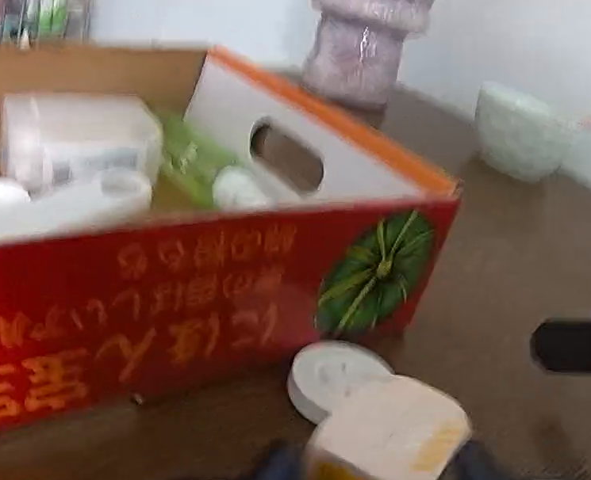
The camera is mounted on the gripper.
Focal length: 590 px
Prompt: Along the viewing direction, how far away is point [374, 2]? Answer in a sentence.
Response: Relative to the camera, point [374, 2] sits at a depth of 58.0 cm.

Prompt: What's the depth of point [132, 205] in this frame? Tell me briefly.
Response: The image puts point [132, 205] at a depth of 26.6 cm.

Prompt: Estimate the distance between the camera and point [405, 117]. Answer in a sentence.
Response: The estimated depth of point [405, 117] from the camera is 64.5 cm.

